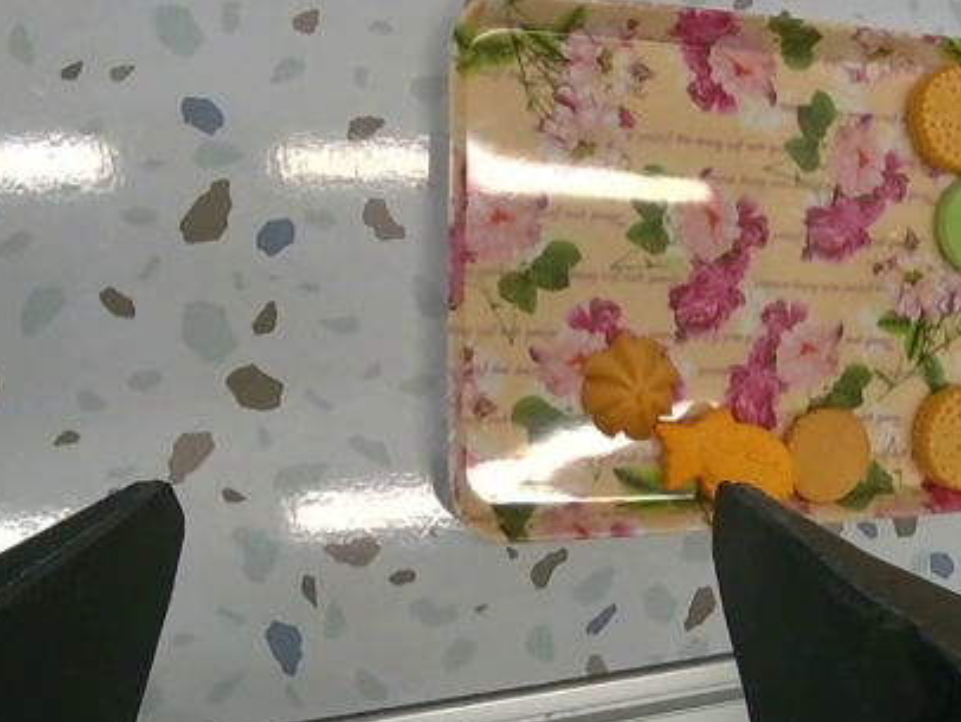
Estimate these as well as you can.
**Question:** With the tray near <692, 178> as the goal, is the required motion of the orange cookie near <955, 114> to the left or to the right in the image?
**Answer:** left

**Question:** Does a forward translation of 5 inches leave the gripper's fingertips short of the point level with the tray near <692, 178>?
**Answer:** yes

